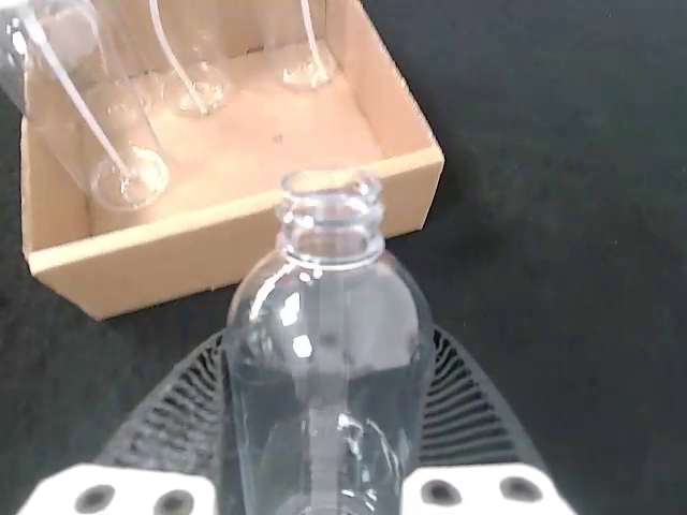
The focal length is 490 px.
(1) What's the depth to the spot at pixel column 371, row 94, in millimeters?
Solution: 227 millimeters
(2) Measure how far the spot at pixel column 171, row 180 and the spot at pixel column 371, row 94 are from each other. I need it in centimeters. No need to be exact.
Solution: 10 centimeters
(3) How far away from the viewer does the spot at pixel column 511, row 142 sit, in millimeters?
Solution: 244 millimeters
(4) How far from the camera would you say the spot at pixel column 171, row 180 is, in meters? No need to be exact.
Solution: 0.24 meters
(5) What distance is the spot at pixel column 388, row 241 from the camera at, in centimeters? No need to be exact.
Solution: 22 centimeters
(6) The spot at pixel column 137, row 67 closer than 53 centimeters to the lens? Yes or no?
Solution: yes
